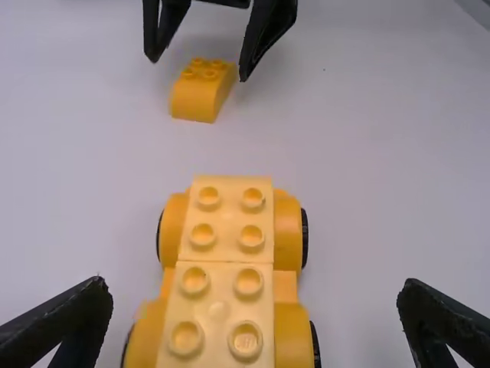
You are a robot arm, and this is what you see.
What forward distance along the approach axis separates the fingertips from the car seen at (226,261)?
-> 0.7 cm
